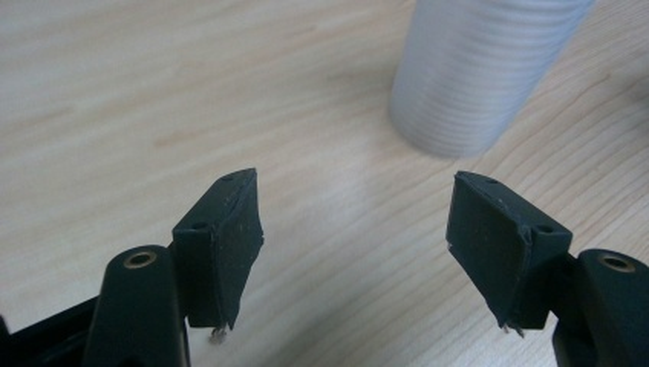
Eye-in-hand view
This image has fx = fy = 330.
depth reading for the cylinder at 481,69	5.6 inches
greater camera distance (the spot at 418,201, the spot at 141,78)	the spot at 141,78
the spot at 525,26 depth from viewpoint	4.9 inches
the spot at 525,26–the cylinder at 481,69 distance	0.9 inches
